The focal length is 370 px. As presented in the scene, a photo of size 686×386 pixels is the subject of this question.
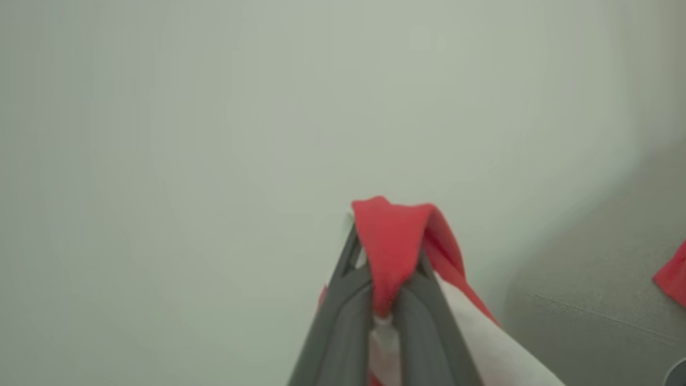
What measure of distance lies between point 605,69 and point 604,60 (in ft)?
0.081

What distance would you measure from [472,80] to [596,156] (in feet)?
1.543

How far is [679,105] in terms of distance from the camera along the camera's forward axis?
3.454ft

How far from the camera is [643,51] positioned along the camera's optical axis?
95.9cm

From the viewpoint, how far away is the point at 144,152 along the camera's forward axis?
0.602 metres

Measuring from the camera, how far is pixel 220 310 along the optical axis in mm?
683

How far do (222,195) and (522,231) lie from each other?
2.316ft

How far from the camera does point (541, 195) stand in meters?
0.896

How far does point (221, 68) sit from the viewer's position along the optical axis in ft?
2.103

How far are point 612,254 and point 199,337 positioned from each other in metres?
0.744

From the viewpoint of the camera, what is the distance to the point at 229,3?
2.078ft

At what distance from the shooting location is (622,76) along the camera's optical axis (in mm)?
941

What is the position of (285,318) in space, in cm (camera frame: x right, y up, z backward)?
(-10.9, -24.0, -72.0)

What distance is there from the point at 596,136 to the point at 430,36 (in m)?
0.576

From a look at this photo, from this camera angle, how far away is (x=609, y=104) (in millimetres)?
937

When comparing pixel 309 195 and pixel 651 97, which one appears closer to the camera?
pixel 309 195

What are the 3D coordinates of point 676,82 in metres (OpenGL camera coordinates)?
(1.066, 0.358, -1.029)

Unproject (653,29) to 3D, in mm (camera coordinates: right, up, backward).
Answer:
(919, 488, -960)

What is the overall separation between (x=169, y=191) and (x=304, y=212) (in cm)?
22.7

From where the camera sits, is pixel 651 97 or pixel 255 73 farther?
pixel 651 97

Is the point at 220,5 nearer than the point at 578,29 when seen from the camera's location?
Yes
